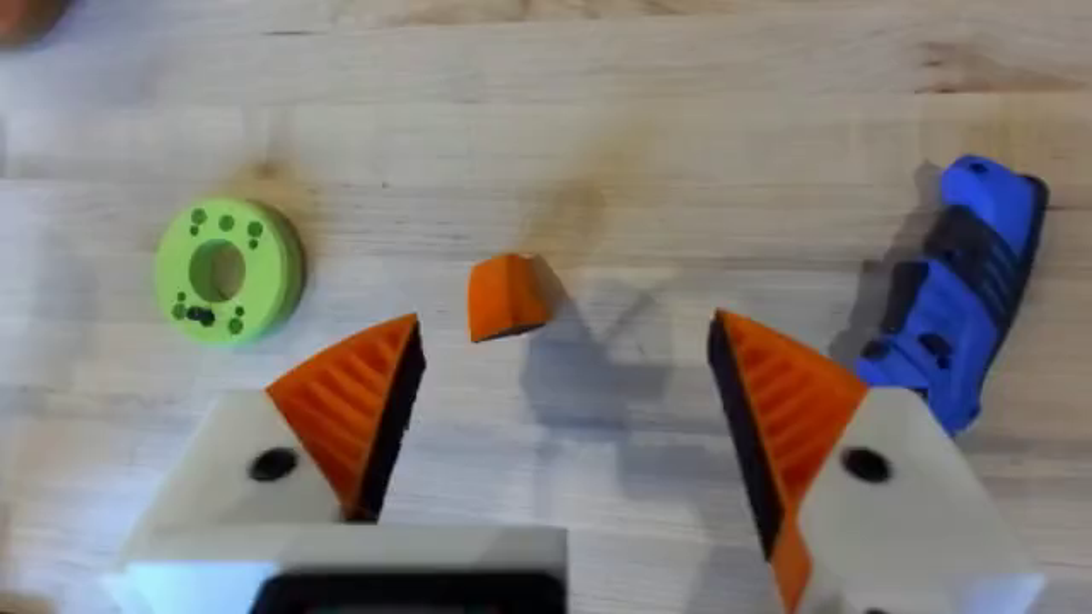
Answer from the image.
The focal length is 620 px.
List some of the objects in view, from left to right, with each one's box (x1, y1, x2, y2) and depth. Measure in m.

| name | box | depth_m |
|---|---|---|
| green plastic ring | [155, 198, 304, 345] | 0.362 |
| orange plastic block | [468, 254, 551, 343] | 0.274 |
| blue utility knife | [855, 155, 1049, 435] | 0.279 |

